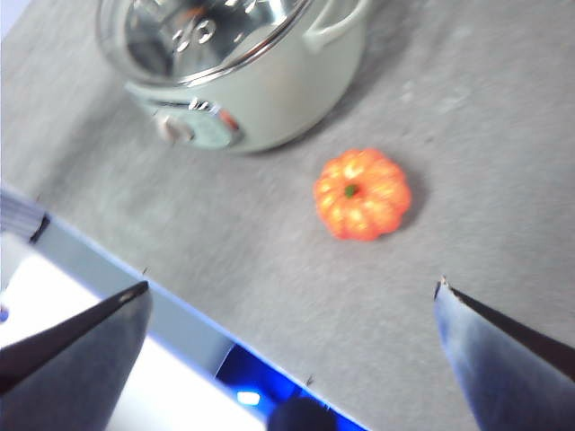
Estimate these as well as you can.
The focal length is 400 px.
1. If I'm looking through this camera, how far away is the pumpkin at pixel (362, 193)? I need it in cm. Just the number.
33.6
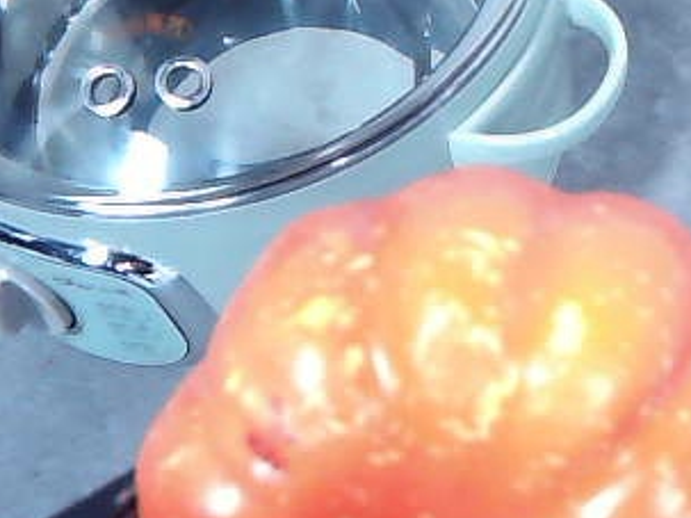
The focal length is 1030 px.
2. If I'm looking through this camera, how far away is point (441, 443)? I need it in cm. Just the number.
9.3
